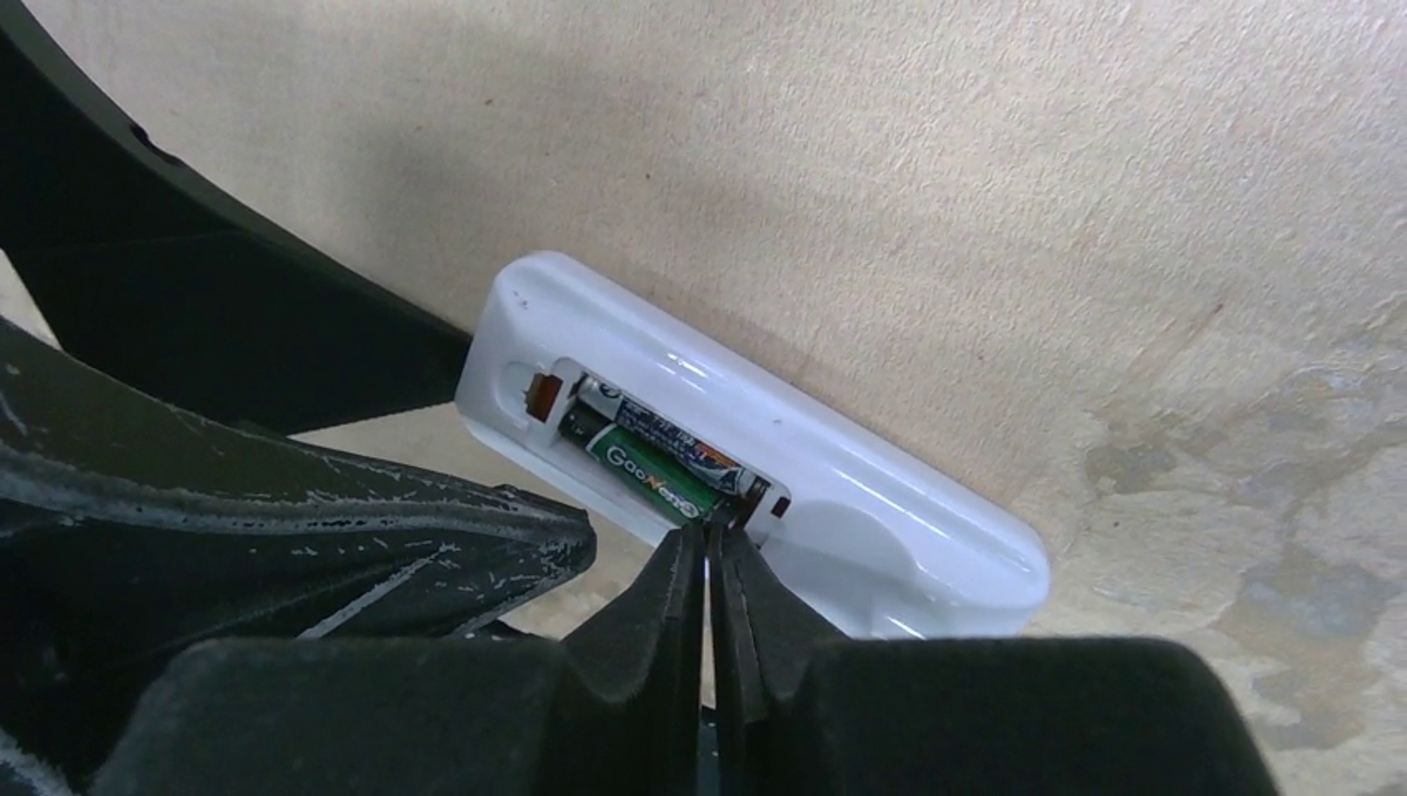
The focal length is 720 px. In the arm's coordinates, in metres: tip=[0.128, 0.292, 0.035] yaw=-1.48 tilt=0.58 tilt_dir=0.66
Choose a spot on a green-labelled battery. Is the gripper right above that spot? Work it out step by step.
Green-labelled battery: pixel (642, 465)
Going straight down, the gripper lands at: (745, 484)
Offset right in the image ~ -0.016 m
Offset up in the image ~ 0.012 m
Image right, in the arm's axes = (cos(yaw), sin(yaw)) = (cos(-1.48), sin(-1.48)) = (0.091, -0.996)
Image up, in the arm's axes = (-sin(yaw), cos(yaw)) = (0.996, 0.091)
Move = offset right * image right + offset up * image up = -0.016 * (0.091, -0.996) + 0.012 * (0.996, 0.091) = (0.010, 0.017) m
Target = tip + move = (0.128, 0.292) + (0.010, 0.017) = (0.138, 0.309) m
Length of the move = sqrt(0.010**2 + 0.017**2) = 0.01972 m
Lined up (within 0.02 m)? 0.01972 < 0.02, so yes
